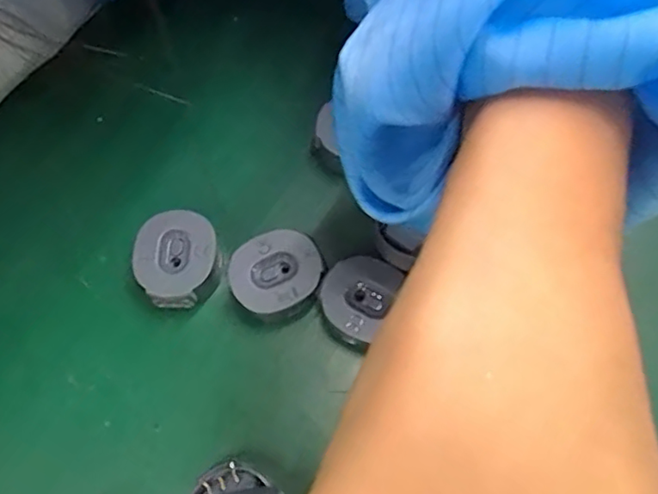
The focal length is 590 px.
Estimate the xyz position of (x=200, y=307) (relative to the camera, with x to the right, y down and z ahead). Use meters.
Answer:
(-0.041, 0.019, 0.193)

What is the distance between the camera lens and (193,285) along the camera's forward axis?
18.2 centimetres

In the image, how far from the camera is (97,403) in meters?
0.182

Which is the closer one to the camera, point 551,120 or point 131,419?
point 551,120

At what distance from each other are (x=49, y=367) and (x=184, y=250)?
55mm

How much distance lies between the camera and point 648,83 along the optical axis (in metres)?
0.096

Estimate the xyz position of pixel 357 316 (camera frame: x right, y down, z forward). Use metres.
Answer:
(0.008, 0.020, 0.175)

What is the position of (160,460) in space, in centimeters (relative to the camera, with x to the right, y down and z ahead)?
(-4.9, 6.2, 17.6)

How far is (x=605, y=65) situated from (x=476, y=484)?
0.066 metres

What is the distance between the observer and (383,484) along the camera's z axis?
0.079 metres

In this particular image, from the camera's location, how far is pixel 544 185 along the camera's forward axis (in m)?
0.092

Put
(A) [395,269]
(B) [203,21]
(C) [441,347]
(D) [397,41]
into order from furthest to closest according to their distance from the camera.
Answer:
(B) [203,21], (A) [395,269], (D) [397,41], (C) [441,347]

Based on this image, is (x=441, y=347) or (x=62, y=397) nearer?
(x=441, y=347)

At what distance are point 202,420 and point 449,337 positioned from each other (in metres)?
0.119

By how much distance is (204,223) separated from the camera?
0.616ft

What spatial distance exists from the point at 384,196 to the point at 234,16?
0.123 meters

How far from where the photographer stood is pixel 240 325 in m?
0.189

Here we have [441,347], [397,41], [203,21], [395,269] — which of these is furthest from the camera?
[203,21]

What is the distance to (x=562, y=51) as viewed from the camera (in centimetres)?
9.2

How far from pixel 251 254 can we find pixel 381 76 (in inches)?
3.46

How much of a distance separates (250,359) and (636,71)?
0.439ft

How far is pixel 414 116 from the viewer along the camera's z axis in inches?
4.34

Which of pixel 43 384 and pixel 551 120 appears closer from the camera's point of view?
pixel 551 120
